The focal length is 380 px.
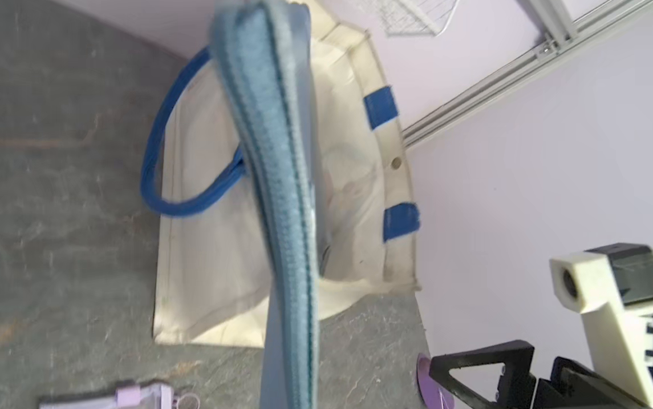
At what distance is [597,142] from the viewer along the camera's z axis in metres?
0.707

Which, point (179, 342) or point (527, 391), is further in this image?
point (179, 342)

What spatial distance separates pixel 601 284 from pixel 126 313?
39.0 centimetres

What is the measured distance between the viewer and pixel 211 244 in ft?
1.075

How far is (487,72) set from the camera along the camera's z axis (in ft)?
2.574

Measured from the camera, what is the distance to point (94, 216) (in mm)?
383

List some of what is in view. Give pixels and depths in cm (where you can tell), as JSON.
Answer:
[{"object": "canvas bag", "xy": [214, 289], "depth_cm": 32.6}, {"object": "blue mesh pencil pouch", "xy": [281, 182]}]

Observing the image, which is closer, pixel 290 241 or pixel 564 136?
pixel 290 241

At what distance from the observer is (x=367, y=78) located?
0.477m

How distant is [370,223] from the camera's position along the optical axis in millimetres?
417

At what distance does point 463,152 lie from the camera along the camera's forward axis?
0.843m

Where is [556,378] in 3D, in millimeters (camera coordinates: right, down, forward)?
(149, 107, 263)

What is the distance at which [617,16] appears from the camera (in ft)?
2.267

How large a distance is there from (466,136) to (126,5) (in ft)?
2.172

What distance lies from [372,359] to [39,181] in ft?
1.705

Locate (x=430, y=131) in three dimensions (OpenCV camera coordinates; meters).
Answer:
(0.222, -0.146, 0.874)

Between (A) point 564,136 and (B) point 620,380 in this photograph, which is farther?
(A) point 564,136

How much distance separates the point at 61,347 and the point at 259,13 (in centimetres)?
37.5
